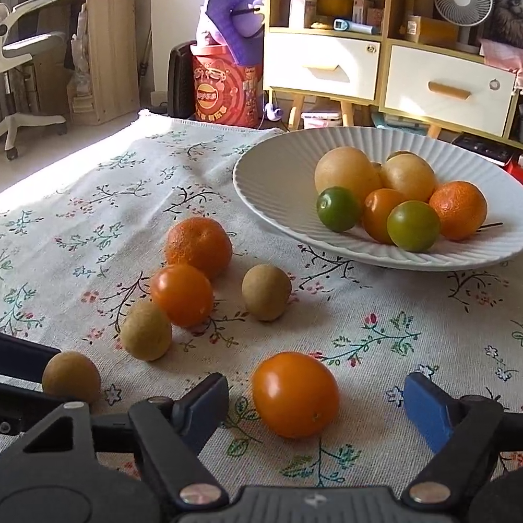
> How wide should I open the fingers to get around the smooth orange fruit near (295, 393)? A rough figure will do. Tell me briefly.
About 3 cm across.
